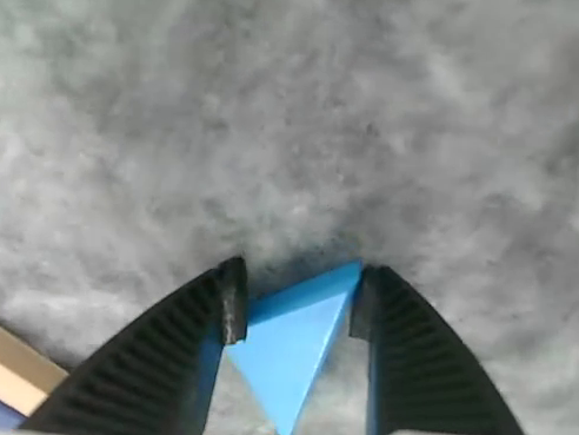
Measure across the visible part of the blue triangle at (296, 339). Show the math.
Real span ≈ 1.8 cm
Edges: (250, 317), (328, 354)
Span in the image = √((328 − 250)² + (354 − 317)²) = 86 px
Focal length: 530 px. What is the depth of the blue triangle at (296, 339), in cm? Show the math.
Distance = focal length × real span / span in the image = 530 × 1.8 / 86 = 11.1 cm
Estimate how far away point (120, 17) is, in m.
0.095
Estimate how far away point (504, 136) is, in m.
0.100
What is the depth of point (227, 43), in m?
0.096
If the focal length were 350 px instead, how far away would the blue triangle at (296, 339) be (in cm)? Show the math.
Distance = focal length × real span / span in the image = 350 × 1.8 / 86 = 7.3 cm
